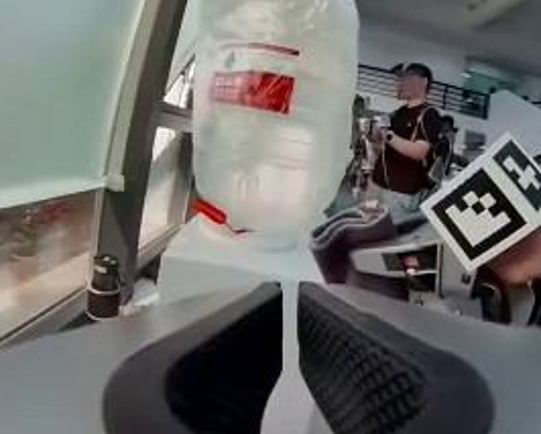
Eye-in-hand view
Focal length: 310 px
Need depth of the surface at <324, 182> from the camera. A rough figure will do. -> 49 centimetres.
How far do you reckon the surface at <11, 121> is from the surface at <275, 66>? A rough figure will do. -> 57 centimetres.
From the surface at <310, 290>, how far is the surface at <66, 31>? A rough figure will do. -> 81 centimetres.
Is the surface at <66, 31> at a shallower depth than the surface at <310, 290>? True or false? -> False.
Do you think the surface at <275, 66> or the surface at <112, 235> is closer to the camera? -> The surface at <275, 66>.
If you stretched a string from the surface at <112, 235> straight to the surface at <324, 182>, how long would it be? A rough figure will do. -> 79 centimetres.
